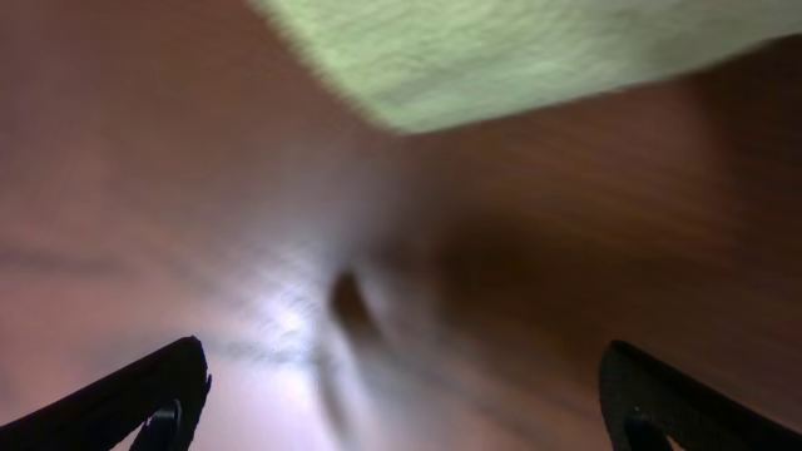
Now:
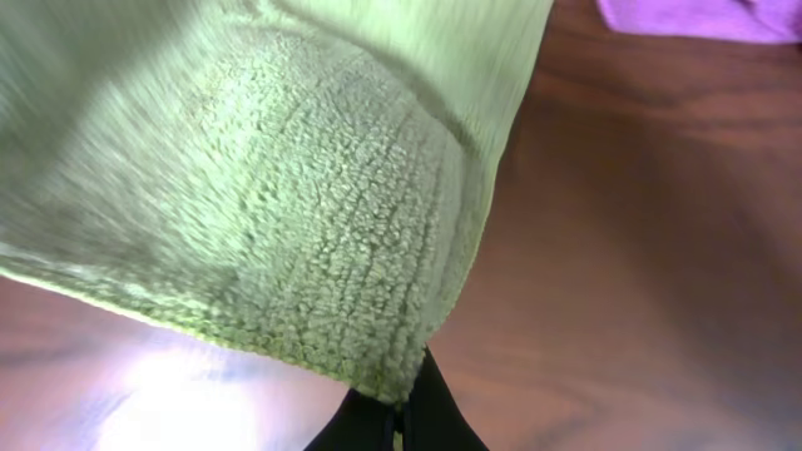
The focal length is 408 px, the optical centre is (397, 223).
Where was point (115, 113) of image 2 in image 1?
out of view
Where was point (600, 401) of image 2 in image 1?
out of view
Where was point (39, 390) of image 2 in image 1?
[57, 306]
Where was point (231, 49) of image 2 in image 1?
out of view
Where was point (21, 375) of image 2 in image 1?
[42, 282]
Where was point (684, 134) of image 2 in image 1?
out of view
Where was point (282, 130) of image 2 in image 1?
out of view
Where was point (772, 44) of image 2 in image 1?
out of view
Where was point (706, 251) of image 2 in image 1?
out of view
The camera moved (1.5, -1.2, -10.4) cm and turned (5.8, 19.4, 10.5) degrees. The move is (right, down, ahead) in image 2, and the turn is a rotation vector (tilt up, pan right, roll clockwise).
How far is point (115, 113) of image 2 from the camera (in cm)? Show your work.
In image 1: out of view, so can't triangulate
Depth by eye ≈ 20.2 cm
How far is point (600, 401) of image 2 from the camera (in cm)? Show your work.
In image 1: out of view, so can't triangulate
Depth by eye ≈ 23.7 cm
